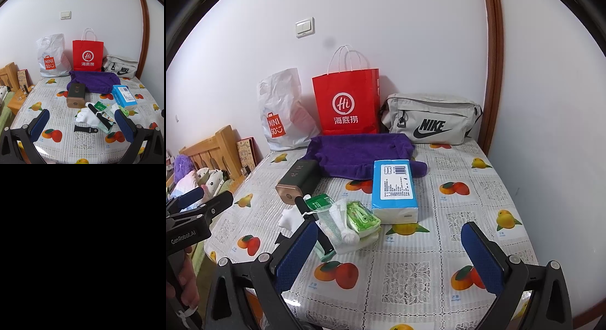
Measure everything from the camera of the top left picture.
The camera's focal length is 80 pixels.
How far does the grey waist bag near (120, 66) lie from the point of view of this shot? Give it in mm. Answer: 579mm
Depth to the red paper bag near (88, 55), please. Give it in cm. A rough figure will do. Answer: 56cm
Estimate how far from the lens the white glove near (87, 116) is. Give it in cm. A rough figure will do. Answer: 26cm
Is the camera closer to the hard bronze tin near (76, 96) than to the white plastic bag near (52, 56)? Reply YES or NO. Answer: YES
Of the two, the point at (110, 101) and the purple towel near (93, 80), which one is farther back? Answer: the purple towel near (93, 80)
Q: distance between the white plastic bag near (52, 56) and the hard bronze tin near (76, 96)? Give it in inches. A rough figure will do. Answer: 13in
